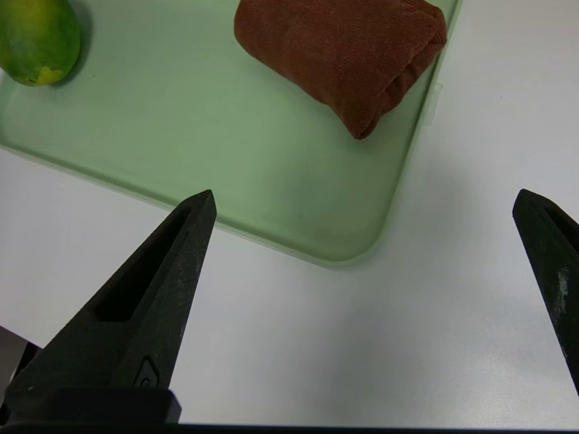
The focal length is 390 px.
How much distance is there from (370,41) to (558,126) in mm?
130

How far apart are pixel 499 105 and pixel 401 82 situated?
0.07 meters

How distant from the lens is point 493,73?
24.5 centimetres

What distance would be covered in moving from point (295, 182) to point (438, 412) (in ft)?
0.57

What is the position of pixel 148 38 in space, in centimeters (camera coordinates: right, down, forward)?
(-12.0, -15.3, 34.8)

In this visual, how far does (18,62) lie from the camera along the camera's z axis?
0.33m

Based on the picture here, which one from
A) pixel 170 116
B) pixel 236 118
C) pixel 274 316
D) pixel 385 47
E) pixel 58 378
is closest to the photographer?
pixel 58 378

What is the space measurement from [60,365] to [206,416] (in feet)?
0.79

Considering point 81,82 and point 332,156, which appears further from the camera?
point 81,82

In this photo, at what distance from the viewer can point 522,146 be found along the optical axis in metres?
0.23

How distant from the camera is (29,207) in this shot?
36.6 centimetres

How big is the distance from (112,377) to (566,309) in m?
0.09

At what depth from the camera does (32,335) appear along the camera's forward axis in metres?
0.34

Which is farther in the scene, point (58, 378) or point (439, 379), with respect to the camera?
point (439, 379)

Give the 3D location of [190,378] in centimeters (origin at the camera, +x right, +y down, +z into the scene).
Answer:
(-6.9, 11.6, 28.6)

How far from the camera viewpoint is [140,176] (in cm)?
32.8

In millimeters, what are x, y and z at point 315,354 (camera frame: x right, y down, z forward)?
(18, 91, 257)

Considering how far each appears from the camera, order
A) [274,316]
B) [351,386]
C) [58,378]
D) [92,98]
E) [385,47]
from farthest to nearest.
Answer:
[92,98], [274,316], [351,386], [385,47], [58,378]

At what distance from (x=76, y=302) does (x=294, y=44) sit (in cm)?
26.3

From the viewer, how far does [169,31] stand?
0.34 m

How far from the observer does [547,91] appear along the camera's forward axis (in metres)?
0.23

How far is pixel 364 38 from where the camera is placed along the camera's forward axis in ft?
0.70
